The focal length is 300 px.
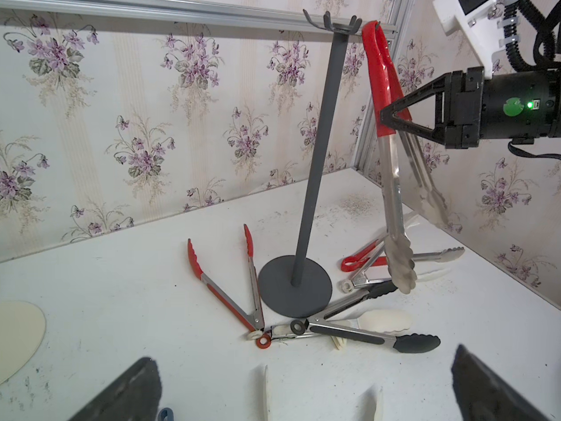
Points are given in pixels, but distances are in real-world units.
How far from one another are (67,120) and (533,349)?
88.5cm

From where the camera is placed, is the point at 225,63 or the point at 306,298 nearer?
the point at 306,298

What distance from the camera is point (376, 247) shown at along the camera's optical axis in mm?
658

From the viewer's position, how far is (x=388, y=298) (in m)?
0.560

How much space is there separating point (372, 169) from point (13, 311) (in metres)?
0.920

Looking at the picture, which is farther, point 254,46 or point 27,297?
point 254,46

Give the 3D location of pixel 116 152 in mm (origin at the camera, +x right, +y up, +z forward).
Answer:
(-308, 104, 598)

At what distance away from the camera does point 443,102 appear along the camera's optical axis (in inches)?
10.79

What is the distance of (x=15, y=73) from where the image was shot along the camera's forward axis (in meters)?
0.467

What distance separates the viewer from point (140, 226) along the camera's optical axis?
0.649m

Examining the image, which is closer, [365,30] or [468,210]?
[365,30]

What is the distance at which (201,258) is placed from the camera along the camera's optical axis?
595 millimetres

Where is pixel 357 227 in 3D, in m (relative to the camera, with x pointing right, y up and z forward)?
(0.192, -0.040, 0.723)

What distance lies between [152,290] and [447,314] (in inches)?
20.88

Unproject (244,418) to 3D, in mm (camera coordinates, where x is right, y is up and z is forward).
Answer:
(-42, -246, 391)

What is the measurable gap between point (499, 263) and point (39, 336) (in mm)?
949

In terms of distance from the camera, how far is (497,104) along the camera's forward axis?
24.2 cm

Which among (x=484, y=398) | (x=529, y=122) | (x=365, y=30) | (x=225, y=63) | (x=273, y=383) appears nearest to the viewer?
(x=484, y=398)

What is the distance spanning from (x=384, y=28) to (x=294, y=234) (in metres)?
0.572

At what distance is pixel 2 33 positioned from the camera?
0.439 meters

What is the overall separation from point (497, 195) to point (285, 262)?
560mm

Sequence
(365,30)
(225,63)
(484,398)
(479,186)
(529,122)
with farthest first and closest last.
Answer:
(479,186) → (225,63) → (365,30) → (529,122) → (484,398)

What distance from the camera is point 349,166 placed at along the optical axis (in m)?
1.020
